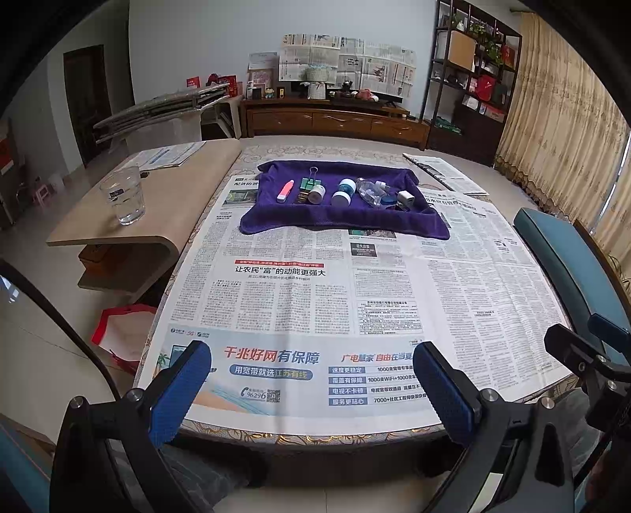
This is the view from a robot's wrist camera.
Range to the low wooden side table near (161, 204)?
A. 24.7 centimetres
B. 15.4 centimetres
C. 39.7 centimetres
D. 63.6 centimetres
C
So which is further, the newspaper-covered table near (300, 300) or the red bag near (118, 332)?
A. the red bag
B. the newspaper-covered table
A
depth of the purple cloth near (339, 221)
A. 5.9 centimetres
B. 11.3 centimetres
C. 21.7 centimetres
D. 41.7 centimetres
D
